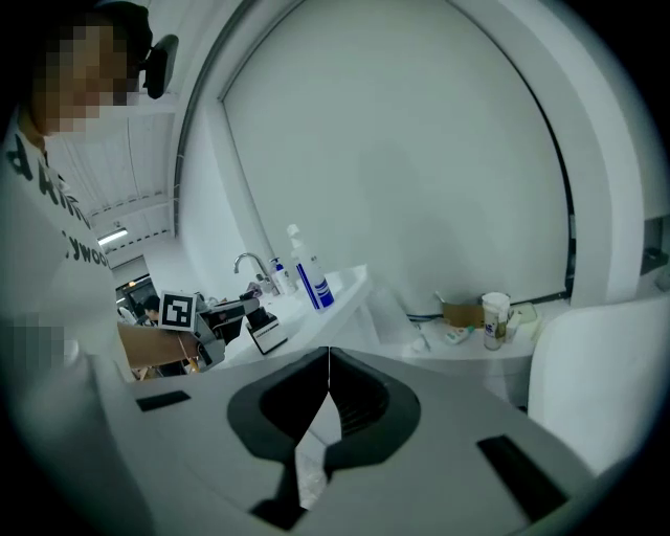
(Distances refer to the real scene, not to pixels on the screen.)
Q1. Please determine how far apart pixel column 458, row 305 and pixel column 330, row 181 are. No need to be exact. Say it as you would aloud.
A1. seven hundred sixty-six millimetres

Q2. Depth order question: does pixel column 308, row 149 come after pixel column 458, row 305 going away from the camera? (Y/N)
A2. Y

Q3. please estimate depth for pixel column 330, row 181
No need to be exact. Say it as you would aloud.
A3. six hundred sixty-seven millimetres

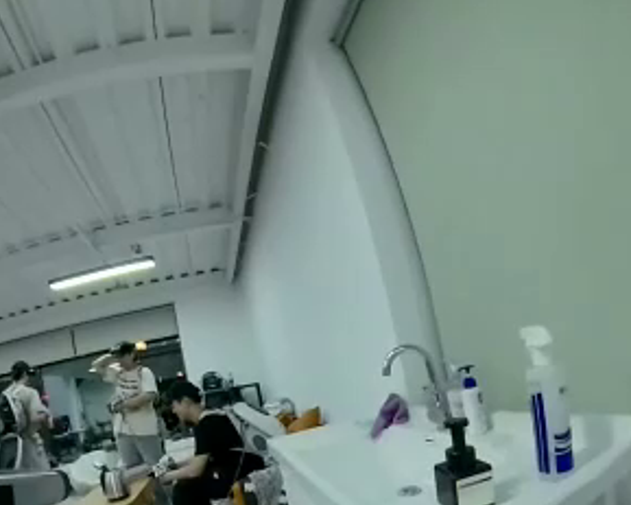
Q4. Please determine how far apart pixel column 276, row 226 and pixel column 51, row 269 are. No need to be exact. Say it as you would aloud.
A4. two thousand nine hundred five millimetres

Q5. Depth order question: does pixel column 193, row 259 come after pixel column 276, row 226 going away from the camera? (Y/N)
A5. Y

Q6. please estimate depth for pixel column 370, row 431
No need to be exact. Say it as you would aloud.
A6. one thousand thirty-one millimetres

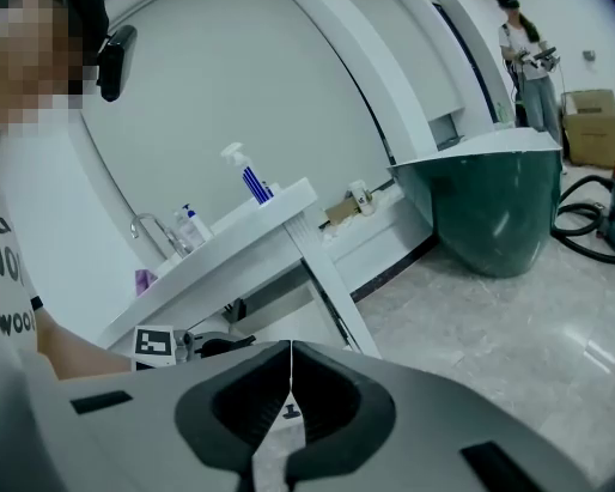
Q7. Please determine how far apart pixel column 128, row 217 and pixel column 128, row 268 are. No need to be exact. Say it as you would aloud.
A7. two hundred eighty-six millimetres

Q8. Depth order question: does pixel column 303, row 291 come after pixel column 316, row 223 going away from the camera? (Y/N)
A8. N

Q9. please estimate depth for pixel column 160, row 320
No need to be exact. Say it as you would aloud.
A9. three hundred thirty-five millimetres

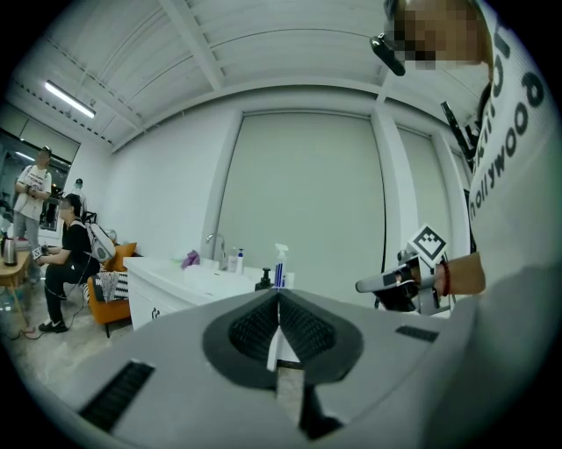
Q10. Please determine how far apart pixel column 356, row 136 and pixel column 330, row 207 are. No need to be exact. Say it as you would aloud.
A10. eight hundred ninety-six millimetres

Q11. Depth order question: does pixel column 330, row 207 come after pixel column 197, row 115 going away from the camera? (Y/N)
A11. N

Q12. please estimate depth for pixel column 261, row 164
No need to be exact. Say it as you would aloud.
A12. one thousand two hundred twenty-four millimetres

